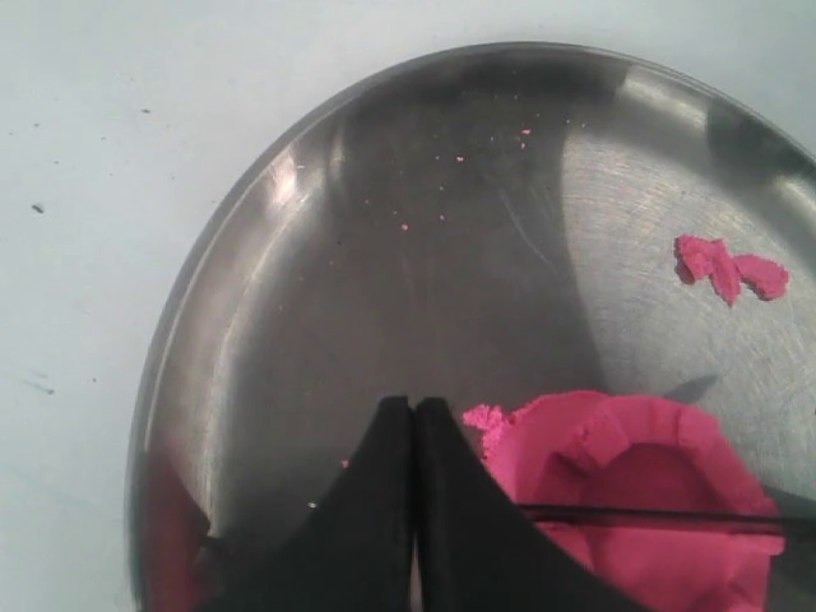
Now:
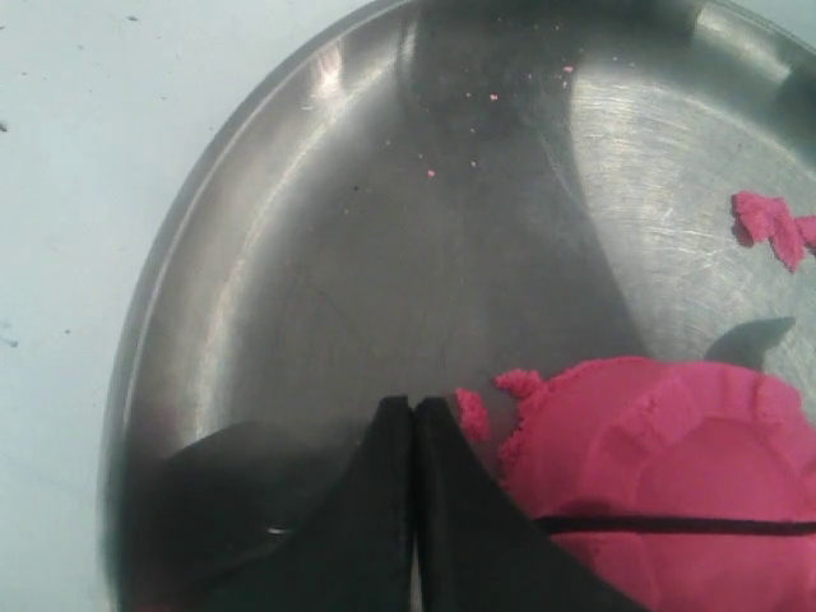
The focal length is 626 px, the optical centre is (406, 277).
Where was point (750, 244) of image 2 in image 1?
[691, 281]
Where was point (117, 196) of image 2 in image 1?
[136, 256]
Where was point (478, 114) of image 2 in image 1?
[447, 173]
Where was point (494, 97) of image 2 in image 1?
[460, 159]
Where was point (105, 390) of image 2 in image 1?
[127, 422]
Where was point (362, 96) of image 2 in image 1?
[344, 163]
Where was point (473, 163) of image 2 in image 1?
[442, 217]
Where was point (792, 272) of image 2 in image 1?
[730, 305]
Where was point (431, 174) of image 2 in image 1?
[405, 227]
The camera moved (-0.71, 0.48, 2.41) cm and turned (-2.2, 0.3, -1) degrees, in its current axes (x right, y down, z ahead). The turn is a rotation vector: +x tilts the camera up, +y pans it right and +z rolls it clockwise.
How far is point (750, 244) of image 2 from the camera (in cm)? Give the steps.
Same point in image 1: (691, 281)
Lens distortion: small
Corrected for the turn = (691, 281) rotated by (2.2, -0.3, 1) degrees = (687, 262)
Parallax in x = 687 − 750 = -63 px
Pixels from centre = 687 − 406 = 281 px
Depth = (focal length × move right − pixels from centre × move ahead) / parallax = (626 × (-0.71) − 281 × 2.41) / (-63) = (-444.46 − 677.21) / (-63) = -1121.67 / (-63) = 17.8 cm
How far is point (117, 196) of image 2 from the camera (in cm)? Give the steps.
Same point in image 1: (136, 256)
Lens distortion: small
Corrected for the turn = (136, 256) rotated by (2.2, -0.3, 1) degrees = (132, 227)
Parallax in y = 227 − 196 = 31 px
Pixels from centre = 227 − 277 = -50 px
Depth = (focal length × move down − pixels from centre × move ahead) / parallax = (626 × 0.48 − (-50) × 2.41) / 31 = (300.48 − (-120.5)) / 31 = 420.98 / 31 = 13.6 cm
